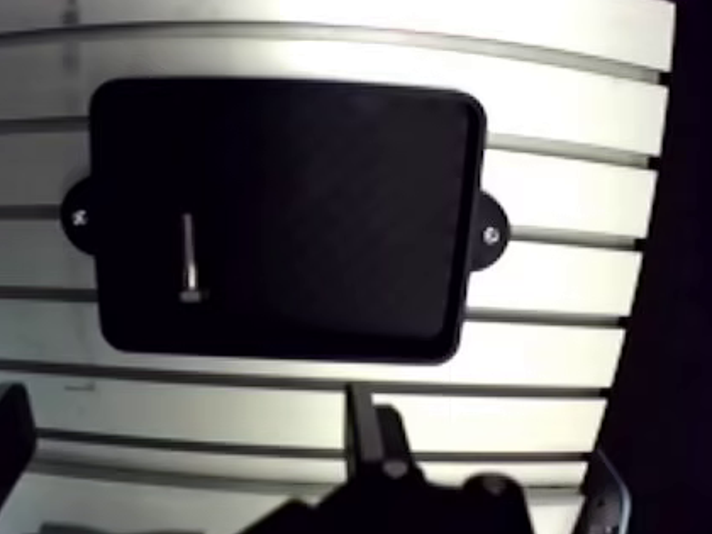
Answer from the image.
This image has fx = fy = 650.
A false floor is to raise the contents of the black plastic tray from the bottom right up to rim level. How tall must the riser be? ~10 mm
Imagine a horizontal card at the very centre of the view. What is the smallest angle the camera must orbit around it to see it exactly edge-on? ~71°
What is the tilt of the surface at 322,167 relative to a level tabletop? ~1°
